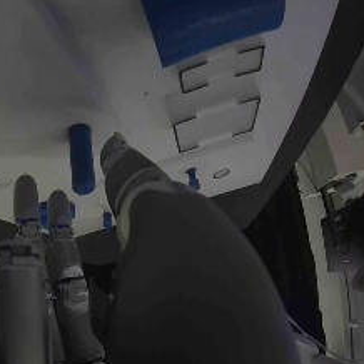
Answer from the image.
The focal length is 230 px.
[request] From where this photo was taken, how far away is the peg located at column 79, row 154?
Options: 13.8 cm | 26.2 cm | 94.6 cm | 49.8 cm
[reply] 13.8 cm
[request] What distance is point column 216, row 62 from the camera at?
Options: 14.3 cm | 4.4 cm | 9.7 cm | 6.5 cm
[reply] 14.3 cm
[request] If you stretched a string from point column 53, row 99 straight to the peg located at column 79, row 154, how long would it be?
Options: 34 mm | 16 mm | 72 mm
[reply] 34 mm
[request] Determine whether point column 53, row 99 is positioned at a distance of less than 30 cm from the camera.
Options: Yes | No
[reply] Yes
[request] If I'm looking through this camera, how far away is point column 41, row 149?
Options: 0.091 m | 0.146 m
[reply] 0.146 m
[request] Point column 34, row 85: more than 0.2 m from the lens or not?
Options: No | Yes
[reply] No
